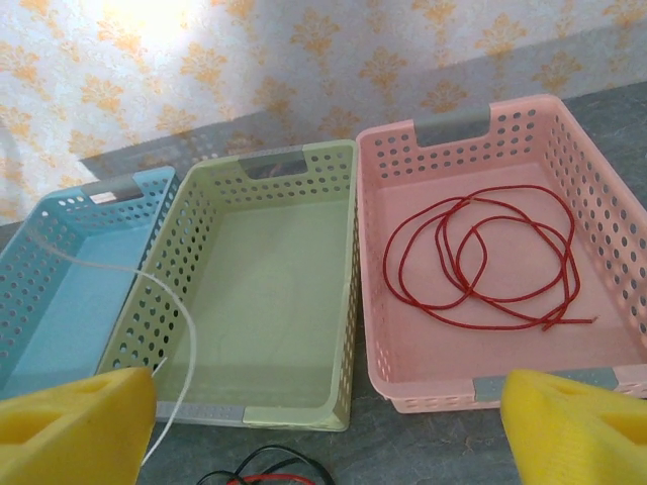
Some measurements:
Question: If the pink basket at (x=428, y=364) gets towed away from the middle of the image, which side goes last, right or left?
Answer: left

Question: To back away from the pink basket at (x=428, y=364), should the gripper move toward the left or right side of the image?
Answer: left

